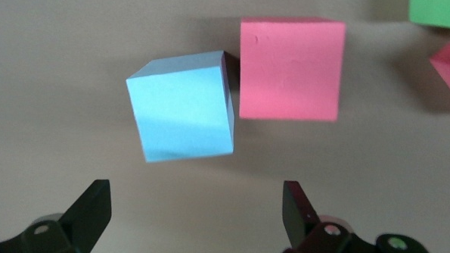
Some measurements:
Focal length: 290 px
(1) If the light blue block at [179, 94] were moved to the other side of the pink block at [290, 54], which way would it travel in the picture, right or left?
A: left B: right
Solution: B
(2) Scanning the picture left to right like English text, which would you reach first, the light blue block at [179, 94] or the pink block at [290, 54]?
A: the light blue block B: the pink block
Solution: A
